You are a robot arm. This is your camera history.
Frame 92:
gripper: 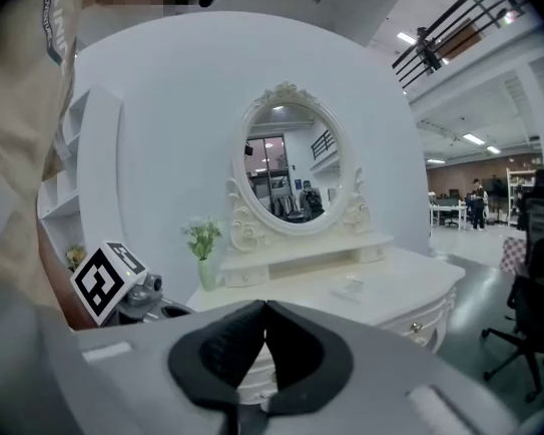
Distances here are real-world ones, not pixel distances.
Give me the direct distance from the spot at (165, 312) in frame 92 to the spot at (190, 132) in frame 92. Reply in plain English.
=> The real-world distance between the spot at (165, 312) in frame 92 and the spot at (190, 132) in frame 92 is approximately 78.1 cm.
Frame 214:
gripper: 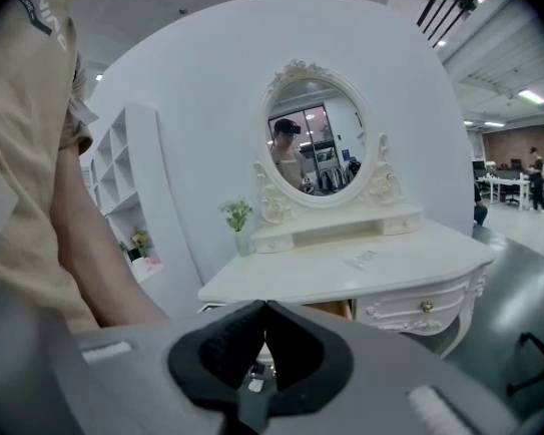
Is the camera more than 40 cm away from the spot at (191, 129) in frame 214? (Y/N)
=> Y
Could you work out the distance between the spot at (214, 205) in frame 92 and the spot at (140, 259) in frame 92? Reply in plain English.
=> Between the spot at (214, 205) in frame 92 and the spot at (140, 259) in frame 92, the distance is 56.2 cm.
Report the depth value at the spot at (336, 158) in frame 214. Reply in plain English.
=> The camera sees the spot at (336, 158) in frame 214 at a depth of 67.6 cm.
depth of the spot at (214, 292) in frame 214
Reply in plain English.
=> The spot at (214, 292) in frame 214 sits 45.6 cm from the camera.
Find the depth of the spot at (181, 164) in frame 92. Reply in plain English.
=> The camera depth at the spot at (181, 164) in frame 92 is 64.8 cm.
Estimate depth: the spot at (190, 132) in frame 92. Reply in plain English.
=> In camera coordinates, the spot at (190, 132) in frame 92 has a depth of 63.9 cm.
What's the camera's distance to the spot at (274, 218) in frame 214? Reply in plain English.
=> The image puts the spot at (274, 218) in frame 214 at a depth of 76.0 cm.
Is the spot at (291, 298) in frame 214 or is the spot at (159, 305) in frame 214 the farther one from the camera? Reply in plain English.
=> Of the two, the spot at (291, 298) in frame 214 and the spot at (159, 305) in frame 214, the farther is the spot at (159, 305) in frame 214.
